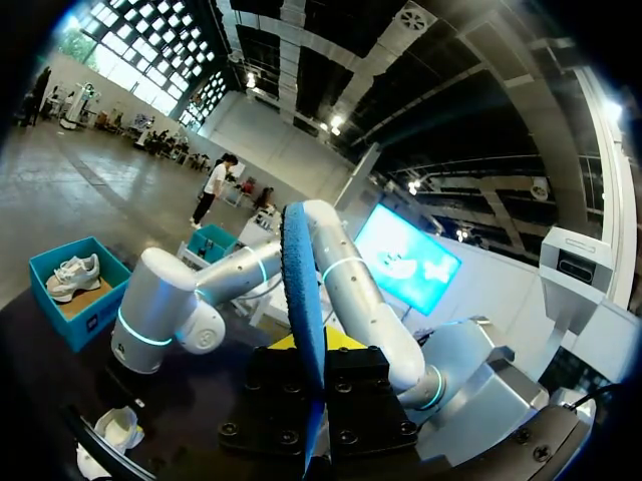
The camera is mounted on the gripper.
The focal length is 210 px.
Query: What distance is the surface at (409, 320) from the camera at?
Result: Its depth is about 122.4 inches.
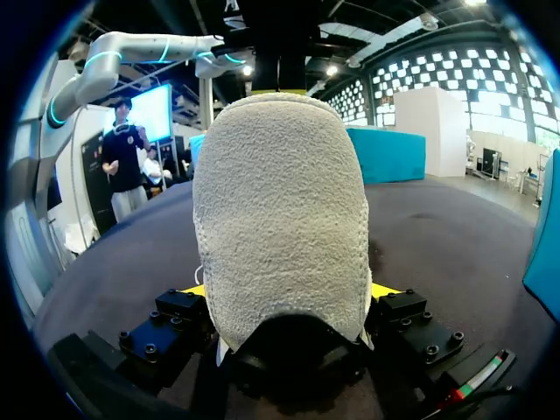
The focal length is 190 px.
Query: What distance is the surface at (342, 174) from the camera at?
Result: Its depth is about 2.4 inches.
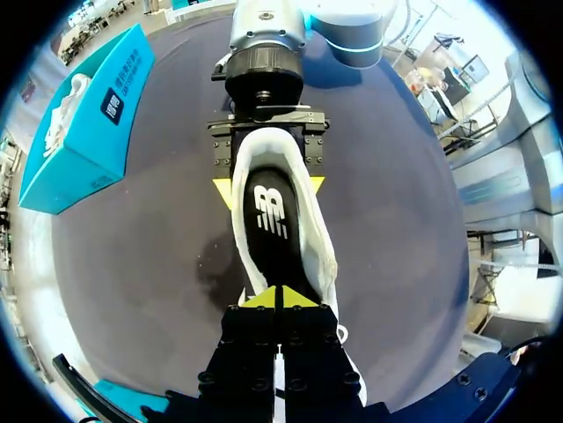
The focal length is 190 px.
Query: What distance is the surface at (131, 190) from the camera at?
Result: Its depth is about 8.6 inches.
